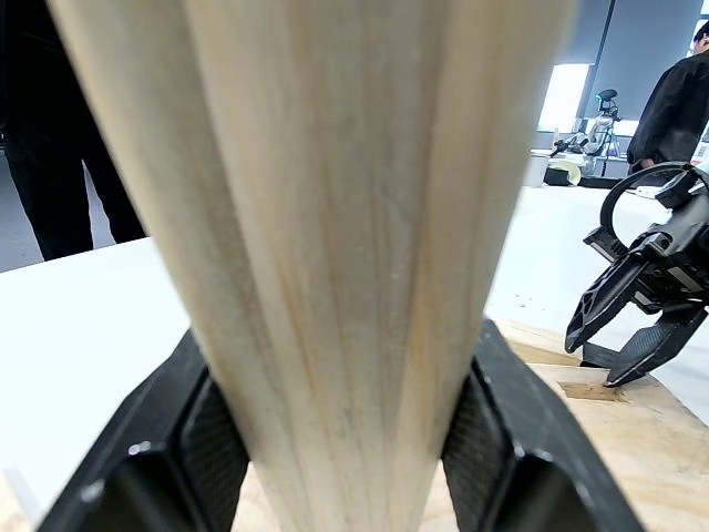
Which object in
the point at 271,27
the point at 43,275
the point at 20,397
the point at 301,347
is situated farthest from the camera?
the point at 43,275

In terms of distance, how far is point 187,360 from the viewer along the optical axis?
63 millimetres

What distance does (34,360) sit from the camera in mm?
231

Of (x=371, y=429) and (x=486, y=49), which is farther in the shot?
(x=371, y=429)

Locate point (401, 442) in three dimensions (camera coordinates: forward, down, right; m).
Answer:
(0.065, 0.031, 0.009)

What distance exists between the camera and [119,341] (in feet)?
0.843

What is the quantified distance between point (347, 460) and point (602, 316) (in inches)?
9.97

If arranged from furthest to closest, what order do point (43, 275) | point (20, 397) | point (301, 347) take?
point (43, 275) > point (20, 397) > point (301, 347)

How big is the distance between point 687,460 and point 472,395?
0.205 metres

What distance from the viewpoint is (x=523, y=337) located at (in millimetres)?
283

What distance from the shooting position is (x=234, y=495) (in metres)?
0.067

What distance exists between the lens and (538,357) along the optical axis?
265 millimetres

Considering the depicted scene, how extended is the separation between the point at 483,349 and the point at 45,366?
0.289 metres

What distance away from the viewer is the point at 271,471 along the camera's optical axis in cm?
7.2

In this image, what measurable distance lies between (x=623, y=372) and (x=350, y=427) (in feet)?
0.840

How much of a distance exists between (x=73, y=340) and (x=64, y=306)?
63 mm

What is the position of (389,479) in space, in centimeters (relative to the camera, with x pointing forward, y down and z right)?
(7.1, 4.1, 0.8)

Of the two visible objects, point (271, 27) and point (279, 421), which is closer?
point (271, 27)

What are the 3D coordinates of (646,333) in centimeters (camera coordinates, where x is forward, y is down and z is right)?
(24.7, 3.6, 21.5)

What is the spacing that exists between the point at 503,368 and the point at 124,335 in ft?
0.957

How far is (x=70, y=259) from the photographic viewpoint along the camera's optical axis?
382mm

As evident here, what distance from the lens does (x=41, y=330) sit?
0.262 metres

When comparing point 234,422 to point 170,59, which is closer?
point 170,59
